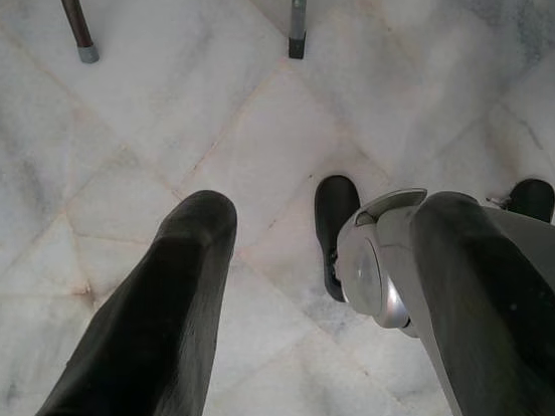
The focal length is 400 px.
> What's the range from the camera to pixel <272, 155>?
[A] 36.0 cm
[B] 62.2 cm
B
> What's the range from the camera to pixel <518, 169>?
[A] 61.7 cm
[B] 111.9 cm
A
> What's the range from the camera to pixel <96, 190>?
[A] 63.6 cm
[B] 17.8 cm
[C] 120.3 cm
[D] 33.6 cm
A
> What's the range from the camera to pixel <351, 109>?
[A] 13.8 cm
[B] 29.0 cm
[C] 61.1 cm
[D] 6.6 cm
C
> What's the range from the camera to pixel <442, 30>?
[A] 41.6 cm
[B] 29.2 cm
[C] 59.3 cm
C
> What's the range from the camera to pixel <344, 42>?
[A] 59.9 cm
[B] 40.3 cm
A
